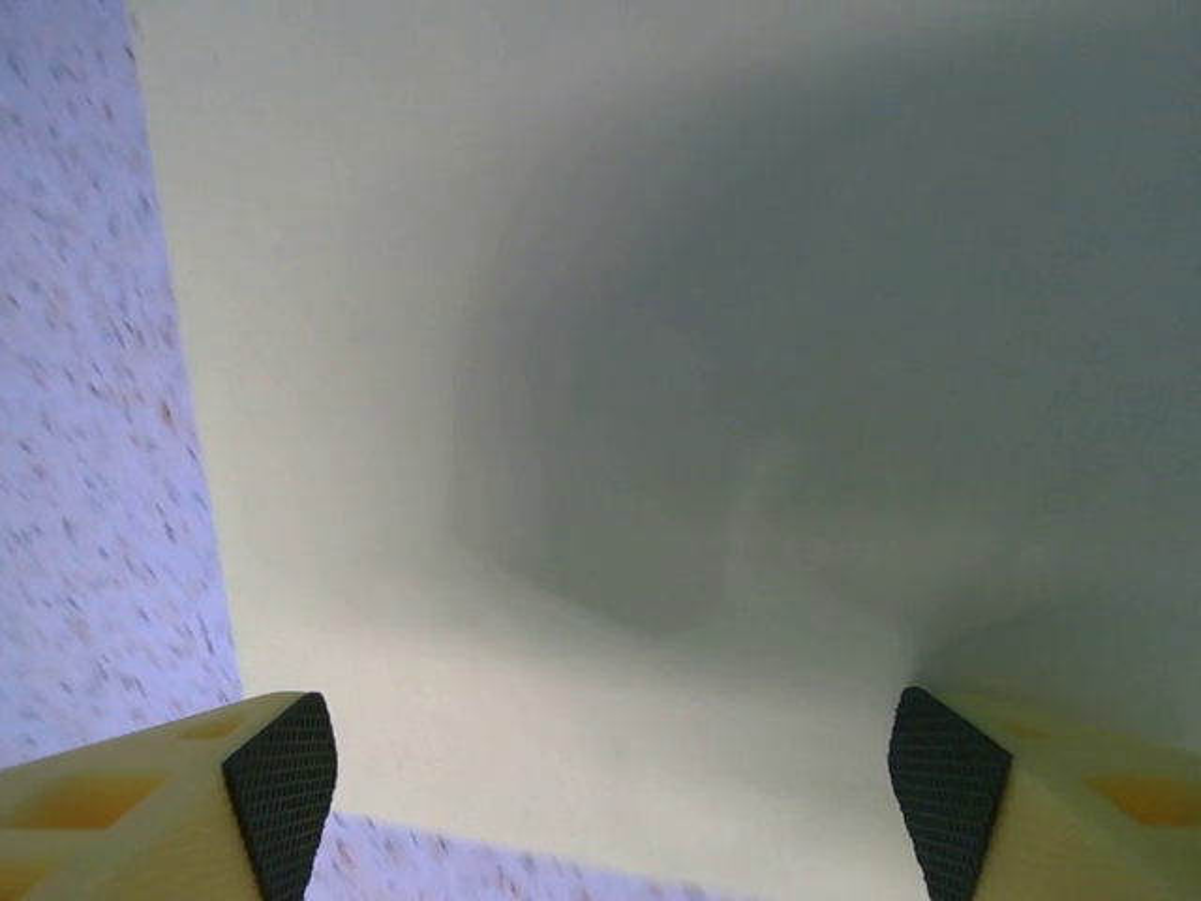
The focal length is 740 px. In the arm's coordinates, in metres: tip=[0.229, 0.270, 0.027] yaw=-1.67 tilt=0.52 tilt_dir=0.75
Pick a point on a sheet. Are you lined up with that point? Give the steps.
Sheet: at (563, 282)
Where the gripper would land: (664, 673)
Error right in the image ≈ -0.015 m
Error up in the image ≈ 0.058 m
Image right, in the arm's axes = (cos(yaw), sin(yaw)) = (cos(-1.67), sin(-1.67)) = (-0.099, -0.995)
Image up, in the arm's axes = (-sin(yaw), cos(yaw)) = (0.995, -0.099)
Move = error right · image right + error up · image up = -0.015 · (-0.099, -0.995) + 0.058 · (0.995, -0.099) = (0.059, 0.009) m
New position = tip + move = (0.229, 0.270) + (0.059, 0.009) = (0.288, 0.279) m
Distance to move = √(0.059² + 0.009²) = 0.060 m
Lined up (within 0.02 m)? 0.060 ≥ 0.02, so no
